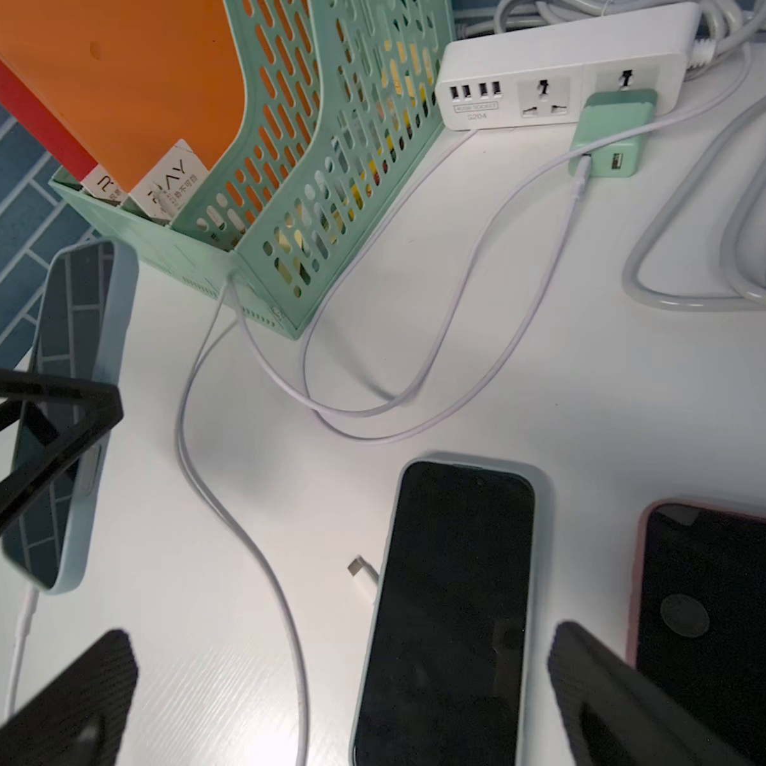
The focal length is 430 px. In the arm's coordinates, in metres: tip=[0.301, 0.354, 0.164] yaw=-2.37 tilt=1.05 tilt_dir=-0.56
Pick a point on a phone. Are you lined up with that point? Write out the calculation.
Phone: pixel (442, 698)
Where the gripper would land if lowered vertically: (446, 660)
Offset right in the image ≈ -0.004 m
Offset up in the image ≈ -0.014 m
Image right, in the arm's axes = (cos(yaw), sin(yaw)) = (cos(-2.37), sin(-2.37)) = (-0.717, -0.697)
Image up, in the arm's axes = (-sin(yaw), cos(yaw)) = (0.697, -0.717)
Move = offset right × image right + offset up × image up = -0.004 × (-0.717, -0.697) + (-0.014) × (0.697, -0.717) = (-0.007, 0.013) m
Goal = tip + move = (0.301, 0.354) + (-0.007, 0.013) = (0.294, 0.367) m
Distance to move = √((-0.007)² + 0.013²) = 0.015 m
Lined up (within 0.02 m)? 0.015 < 0.02, so yes
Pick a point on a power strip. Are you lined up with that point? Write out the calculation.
Power strip: pixel (514, 78)
Where the gripper would land if lowered vertically: (446, 660)
Offset right in the image ≈ 0.099 m
Offset up in the image ≈ 0.332 m
Image right, in the arm's axes = (cos(yaw), sin(yaw)) = (cos(-2.37), sin(-2.37)) = (-0.717, -0.697)
Image up, in the arm's axes = (-sin(yaw), cos(yaw)) = (0.697, -0.717)
Move = offset right × image right + offset up × image up = 0.099 × (-0.717, -0.697) + 0.332 × (0.697, -0.717) = (0.160, -0.307) m
Goal = tip + move = (0.301, 0.354) + (0.160, -0.307) = (0.461, 0.047) m
Distance to move = √(0.160² + (-0.307)²) = 0.346 m
Lined up (within 0.02 m)? 0.346 ≥ 0.02, so no
